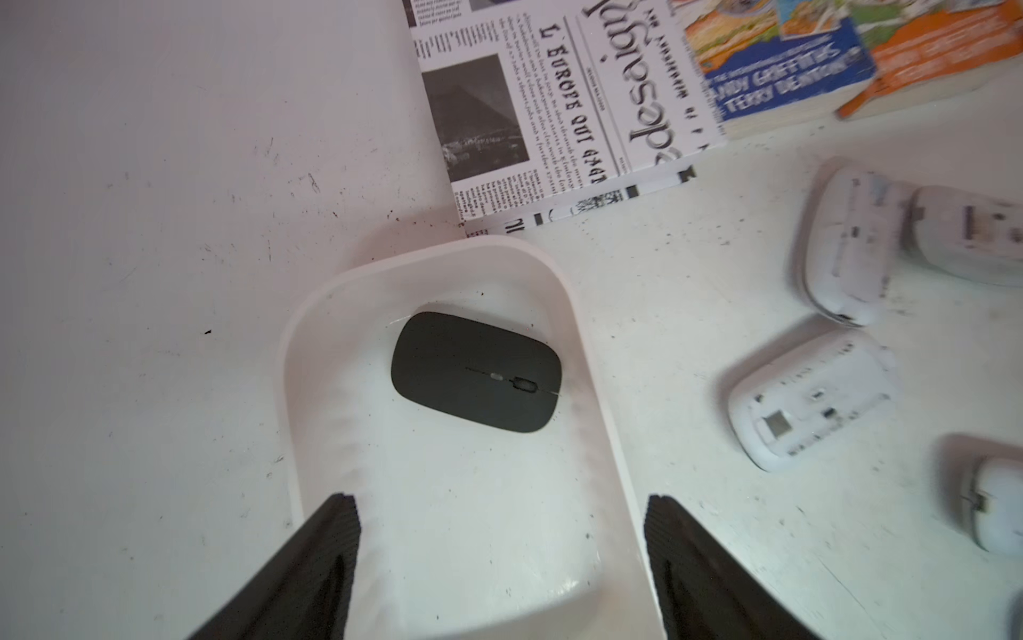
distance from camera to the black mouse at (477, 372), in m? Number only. 0.226
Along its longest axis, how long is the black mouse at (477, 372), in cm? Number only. 10.8
